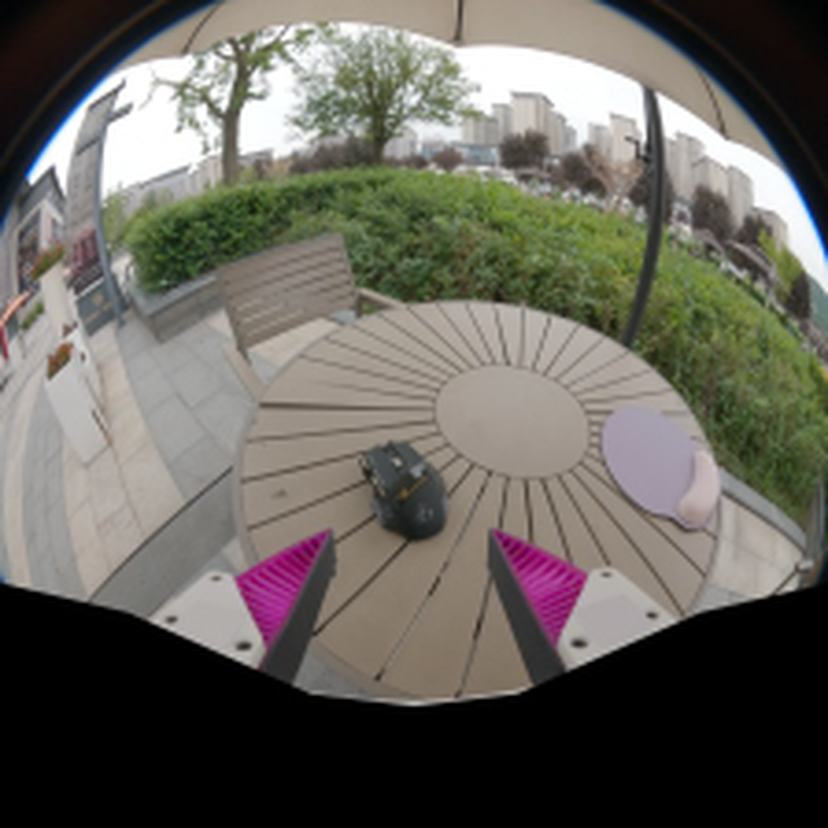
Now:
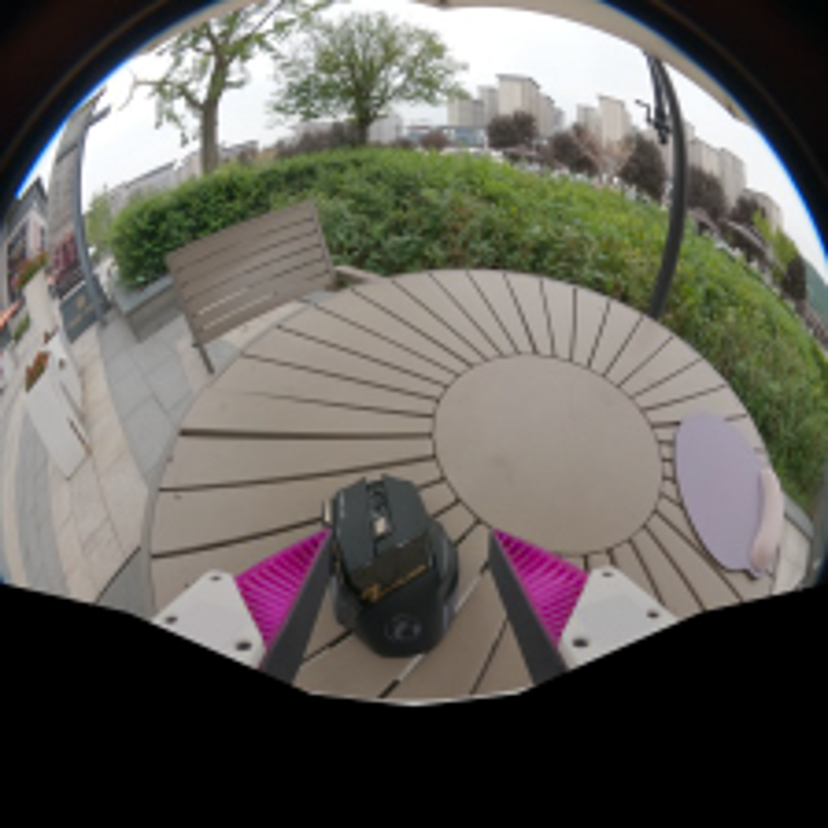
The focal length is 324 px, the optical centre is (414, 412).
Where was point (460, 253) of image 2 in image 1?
[466, 278]
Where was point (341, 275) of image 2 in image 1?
[363, 297]
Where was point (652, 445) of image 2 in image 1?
[584, 424]
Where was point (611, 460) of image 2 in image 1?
[550, 431]
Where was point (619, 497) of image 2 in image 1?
[552, 452]
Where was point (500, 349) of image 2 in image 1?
[483, 361]
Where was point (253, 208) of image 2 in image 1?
[273, 223]
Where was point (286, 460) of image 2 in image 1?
[341, 421]
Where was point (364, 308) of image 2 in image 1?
[388, 329]
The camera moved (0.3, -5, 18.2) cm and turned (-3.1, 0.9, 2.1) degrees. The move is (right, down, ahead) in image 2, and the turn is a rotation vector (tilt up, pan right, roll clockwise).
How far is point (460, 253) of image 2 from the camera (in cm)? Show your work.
In image 1: (466, 278)
Lens distortion: too large to triangulate
Depth ≈ 176.6 cm
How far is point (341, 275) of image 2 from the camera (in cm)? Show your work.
In image 1: (363, 297)
Lens distortion: too large to triangulate
Depth ≈ 93.9 cm
